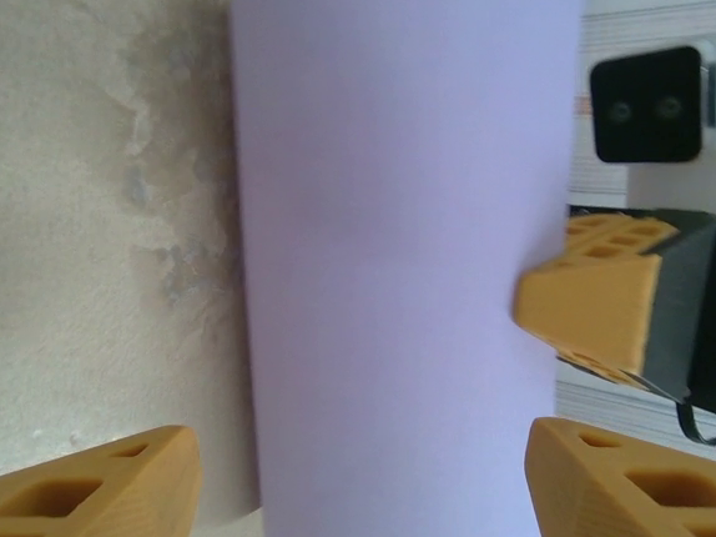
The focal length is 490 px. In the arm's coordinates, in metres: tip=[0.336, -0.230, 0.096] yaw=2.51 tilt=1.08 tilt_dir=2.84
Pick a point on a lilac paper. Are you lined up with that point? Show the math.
Lilac paper: pixel (404, 93)
Where the gripper would land if it went straight down: (104, 364)
Error right in the picture ≈ 0.039 m
Error up in the picture ≈ 0.072 m
Picture right, in the arm's axes = (cos(yaw), sin(yaw)) = (cos(2.51), sin(2.51)) = (-0.807, 0.590)
Picture up, in the arm's axes = (-sin(yaw), cos(yaw)) = (-0.590, -0.807)
Move = error right × picture right + error up × picture up = 0.039 × (-0.807, 0.590) + 0.072 × (-0.590, -0.807) = (-0.074, -0.035) m
Target = tip + move = (0.336, -0.230) + (-0.074, -0.035) = (0.262, -0.265) m
Length of the move = √((-0.074)² + (-0.035)²) = 0.082 m
Lined up (within 0.02 m)? 0.082 ≥ 0.02, so no
